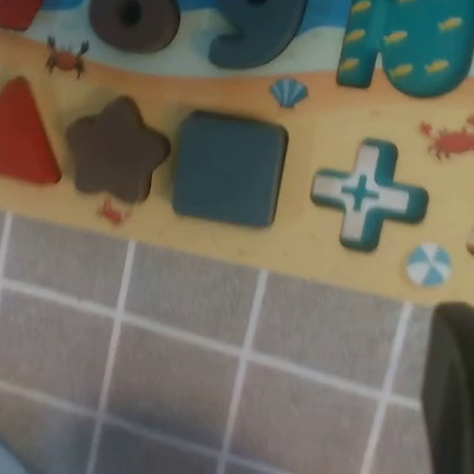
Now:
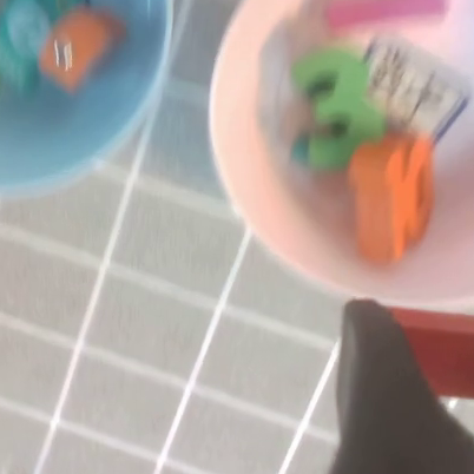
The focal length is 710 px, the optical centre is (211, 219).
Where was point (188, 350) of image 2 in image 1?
out of view
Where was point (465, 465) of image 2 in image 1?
on the gripper
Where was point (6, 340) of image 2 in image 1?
out of view
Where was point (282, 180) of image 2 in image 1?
out of view
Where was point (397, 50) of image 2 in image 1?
out of view
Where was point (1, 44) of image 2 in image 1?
out of view
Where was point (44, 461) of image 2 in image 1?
out of view
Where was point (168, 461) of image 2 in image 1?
out of view
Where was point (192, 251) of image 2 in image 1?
out of view
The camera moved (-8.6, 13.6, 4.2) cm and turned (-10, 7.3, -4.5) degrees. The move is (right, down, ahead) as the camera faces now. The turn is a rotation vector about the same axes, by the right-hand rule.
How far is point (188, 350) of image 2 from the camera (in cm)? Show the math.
In image 1: out of view, so can't triangulate
Depth ~ 28.9 cm
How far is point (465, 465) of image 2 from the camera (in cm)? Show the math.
In image 1: it moves with the camera, so can't triangulate
Depth ~ 6.9 cm
